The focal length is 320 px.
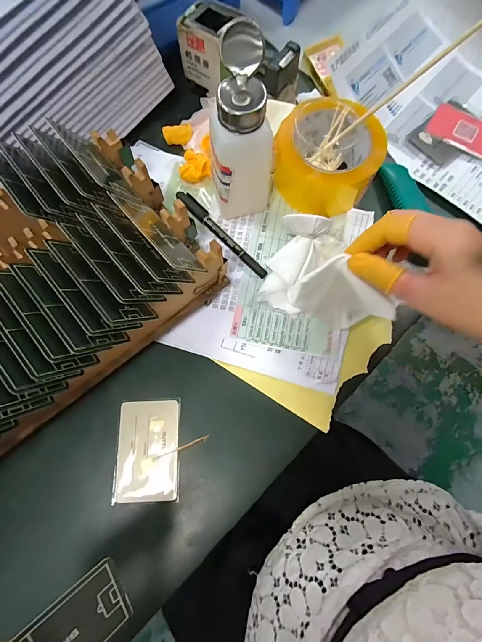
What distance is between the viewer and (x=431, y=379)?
1.037 meters

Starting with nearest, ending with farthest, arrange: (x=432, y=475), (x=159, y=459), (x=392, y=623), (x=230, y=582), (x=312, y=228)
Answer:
(x=392, y=623)
(x=159, y=459)
(x=312, y=228)
(x=230, y=582)
(x=432, y=475)

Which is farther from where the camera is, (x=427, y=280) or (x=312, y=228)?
(x=312, y=228)

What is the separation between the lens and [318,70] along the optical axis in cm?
41.7

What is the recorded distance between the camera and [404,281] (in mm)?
219

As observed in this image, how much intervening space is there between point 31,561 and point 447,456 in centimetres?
112.5

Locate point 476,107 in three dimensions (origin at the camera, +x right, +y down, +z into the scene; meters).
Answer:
(0.302, -0.274, 0.405)

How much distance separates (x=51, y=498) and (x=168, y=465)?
0.324 ft

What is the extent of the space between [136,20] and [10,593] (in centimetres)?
52.2

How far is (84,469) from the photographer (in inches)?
10.93

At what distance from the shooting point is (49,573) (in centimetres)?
25.6

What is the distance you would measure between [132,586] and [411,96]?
1.991 feet

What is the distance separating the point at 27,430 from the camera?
26.8cm

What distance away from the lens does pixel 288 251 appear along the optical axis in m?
0.321

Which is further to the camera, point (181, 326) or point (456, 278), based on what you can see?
point (181, 326)

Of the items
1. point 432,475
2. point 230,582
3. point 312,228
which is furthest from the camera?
point 432,475

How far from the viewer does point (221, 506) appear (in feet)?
0.904

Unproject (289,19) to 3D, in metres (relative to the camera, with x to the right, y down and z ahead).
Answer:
(0.068, -0.422, 0.442)

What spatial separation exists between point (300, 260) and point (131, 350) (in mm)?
188

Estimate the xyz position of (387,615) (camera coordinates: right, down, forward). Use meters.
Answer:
(0.098, 0.197, 0.211)

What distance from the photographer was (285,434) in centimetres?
29.5

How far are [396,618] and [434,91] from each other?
55.3cm

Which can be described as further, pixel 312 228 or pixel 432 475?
pixel 432 475
